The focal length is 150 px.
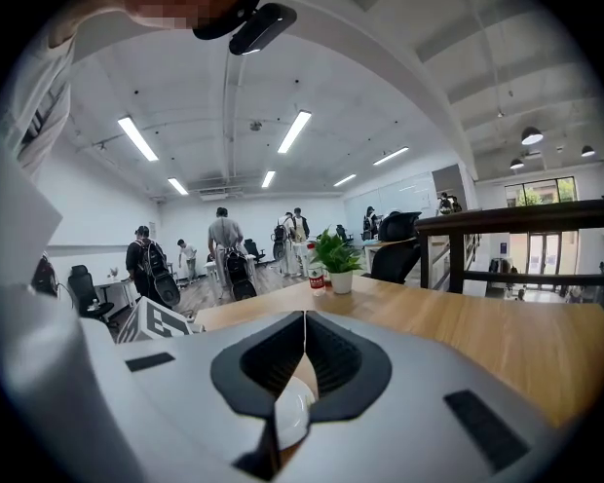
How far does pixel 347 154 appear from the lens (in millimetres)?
4964

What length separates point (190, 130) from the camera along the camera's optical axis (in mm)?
2212

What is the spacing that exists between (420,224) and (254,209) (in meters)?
5.798

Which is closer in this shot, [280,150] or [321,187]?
[280,150]

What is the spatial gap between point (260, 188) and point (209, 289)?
407.8 cm

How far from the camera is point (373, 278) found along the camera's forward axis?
0.774 metres

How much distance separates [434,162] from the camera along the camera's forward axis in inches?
131.74

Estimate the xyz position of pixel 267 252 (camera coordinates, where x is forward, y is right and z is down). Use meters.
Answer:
(5.855, -1.390, 0.452)

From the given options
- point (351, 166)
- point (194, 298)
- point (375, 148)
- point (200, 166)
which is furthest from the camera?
point (351, 166)

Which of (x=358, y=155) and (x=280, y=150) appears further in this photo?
(x=358, y=155)

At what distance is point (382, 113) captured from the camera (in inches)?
108.17

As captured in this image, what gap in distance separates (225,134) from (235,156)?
876 millimetres

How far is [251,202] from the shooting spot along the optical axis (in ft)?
18.481

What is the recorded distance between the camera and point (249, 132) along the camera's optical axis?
3.076 metres

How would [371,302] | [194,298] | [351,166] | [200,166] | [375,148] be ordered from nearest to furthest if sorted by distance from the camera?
[371,302] < [194,298] < [200,166] < [375,148] < [351,166]

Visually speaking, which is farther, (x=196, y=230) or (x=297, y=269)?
(x=196, y=230)

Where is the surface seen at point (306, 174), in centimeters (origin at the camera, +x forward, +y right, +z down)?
(620.1, 18.7, -295.7)

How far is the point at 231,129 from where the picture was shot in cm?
260.8

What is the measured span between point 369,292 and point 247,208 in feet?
18.925

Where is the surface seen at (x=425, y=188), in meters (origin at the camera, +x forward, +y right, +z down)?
(3.826, 4.025, -1.739)

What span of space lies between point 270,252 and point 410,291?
5693 millimetres

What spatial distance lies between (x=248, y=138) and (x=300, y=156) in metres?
2.002

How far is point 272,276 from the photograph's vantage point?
4024 mm
